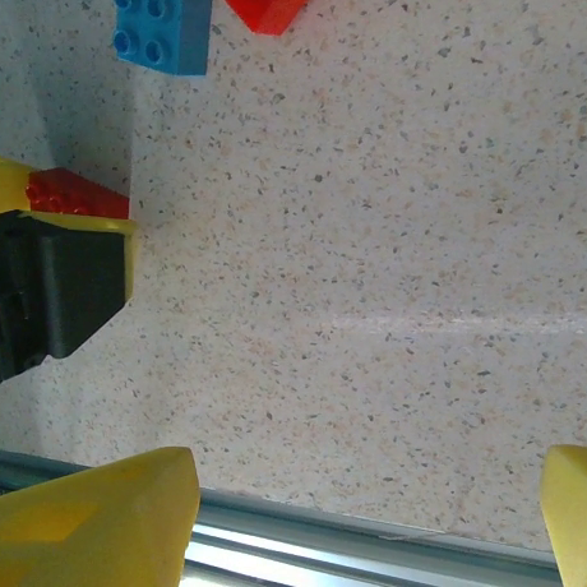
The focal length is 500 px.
Given the red lego seen at (x=266, y=0) and the blue brick seen at (x=163, y=9), which one is closer to the end-effector's fingertips?
red lego
Which direction, right or left, would a robot push the blue brick seen at (x=163, y=9) to get it to the small red plastic brick seen at (x=56, y=190)?
left
Would moving the gripper ahead by 10 cm leave its fingertips short of the small red plastic brick seen at (x=56, y=190)? (yes/no)
yes
